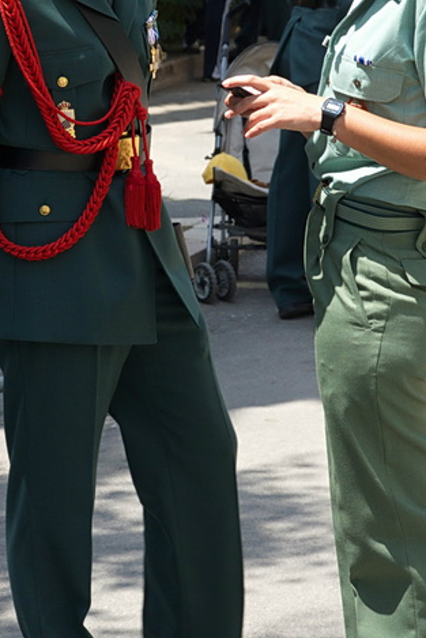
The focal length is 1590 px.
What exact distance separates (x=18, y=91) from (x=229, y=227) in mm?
4654

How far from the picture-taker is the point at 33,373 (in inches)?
128

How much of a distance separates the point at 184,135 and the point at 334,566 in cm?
691

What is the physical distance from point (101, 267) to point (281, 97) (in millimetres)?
584

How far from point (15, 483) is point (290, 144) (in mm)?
4050

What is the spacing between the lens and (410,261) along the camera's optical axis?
2925mm

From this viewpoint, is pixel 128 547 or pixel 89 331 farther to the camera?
pixel 128 547

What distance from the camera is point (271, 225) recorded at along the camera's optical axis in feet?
23.8

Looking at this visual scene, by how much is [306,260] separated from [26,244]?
57 cm

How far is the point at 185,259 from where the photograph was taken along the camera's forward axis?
140 inches

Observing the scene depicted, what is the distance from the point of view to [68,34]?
124 inches

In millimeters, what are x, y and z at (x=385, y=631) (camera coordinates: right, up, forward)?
(327, -591, 3055)

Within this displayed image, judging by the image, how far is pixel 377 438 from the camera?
9.76 feet

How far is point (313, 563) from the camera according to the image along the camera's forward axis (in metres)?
4.57

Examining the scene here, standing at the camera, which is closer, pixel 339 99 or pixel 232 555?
pixel 339 99

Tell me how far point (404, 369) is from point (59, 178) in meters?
0.82

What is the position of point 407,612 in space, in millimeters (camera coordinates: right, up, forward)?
(365, -549, 3023)

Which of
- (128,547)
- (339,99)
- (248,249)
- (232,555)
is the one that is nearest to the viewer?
(339,99)

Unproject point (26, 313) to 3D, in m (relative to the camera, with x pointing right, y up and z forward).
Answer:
(-0.38, 0.01, 3.21)

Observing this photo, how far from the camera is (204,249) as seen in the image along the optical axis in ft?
25.3

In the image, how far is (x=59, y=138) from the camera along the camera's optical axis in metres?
3.16

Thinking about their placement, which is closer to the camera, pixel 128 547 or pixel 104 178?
pixel 104 178

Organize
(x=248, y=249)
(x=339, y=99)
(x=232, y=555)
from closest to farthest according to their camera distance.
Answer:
(x=339, y=99) < (x=232, y=555) < (x=248, y=249)
